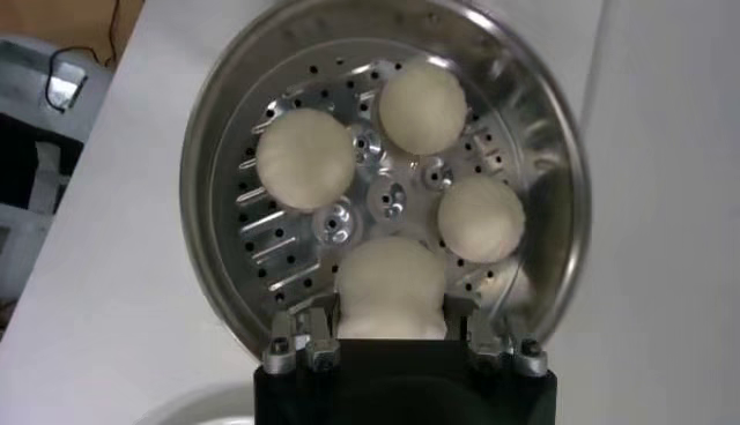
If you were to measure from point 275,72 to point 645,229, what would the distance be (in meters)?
0.442

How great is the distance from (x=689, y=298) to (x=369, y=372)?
45.9 cm

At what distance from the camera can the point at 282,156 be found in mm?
271

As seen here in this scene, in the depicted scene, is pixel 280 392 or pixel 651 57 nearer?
pixel 280 392

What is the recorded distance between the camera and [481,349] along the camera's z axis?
0.153 meters

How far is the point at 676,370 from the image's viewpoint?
1.366 ft

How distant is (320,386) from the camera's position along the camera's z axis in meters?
0.138

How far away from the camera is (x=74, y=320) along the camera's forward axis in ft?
1.253

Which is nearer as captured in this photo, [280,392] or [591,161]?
[280,392]

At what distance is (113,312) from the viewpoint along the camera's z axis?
1.283ft

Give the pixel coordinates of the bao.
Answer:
(391, 289)

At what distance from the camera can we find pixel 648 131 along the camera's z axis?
18.21 inches

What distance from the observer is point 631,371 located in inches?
16.45

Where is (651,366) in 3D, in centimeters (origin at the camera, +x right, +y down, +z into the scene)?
(30.9, 17.0, 41.7)

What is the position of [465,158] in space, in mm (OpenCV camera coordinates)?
(81, -49, 337)

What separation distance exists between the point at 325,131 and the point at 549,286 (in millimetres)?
207

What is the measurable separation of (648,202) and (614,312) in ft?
0.445

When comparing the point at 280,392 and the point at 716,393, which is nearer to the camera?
the point at 280,392
